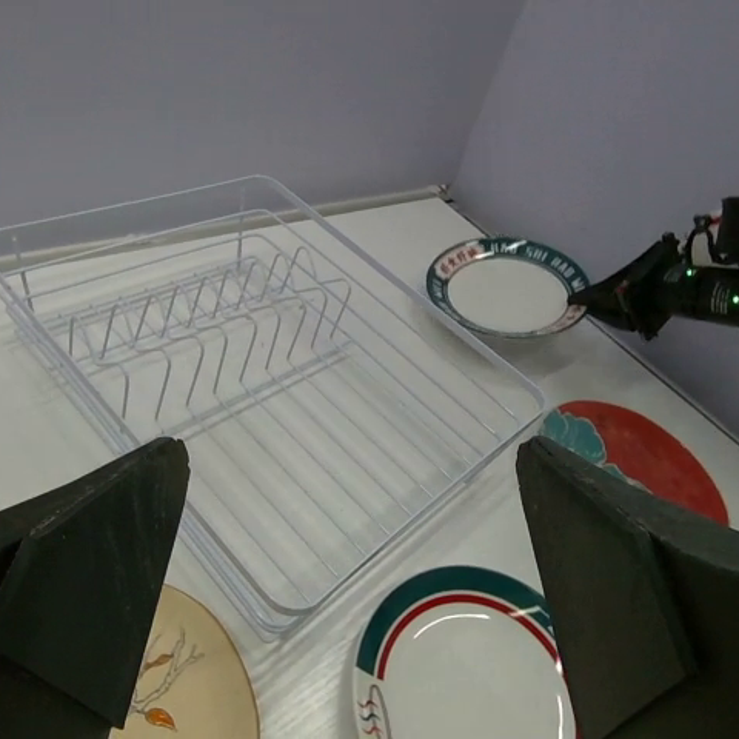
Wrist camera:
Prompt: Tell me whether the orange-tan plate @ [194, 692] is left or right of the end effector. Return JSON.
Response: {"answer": "left"}

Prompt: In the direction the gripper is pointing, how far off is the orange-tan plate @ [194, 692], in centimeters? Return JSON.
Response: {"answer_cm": 0.6}

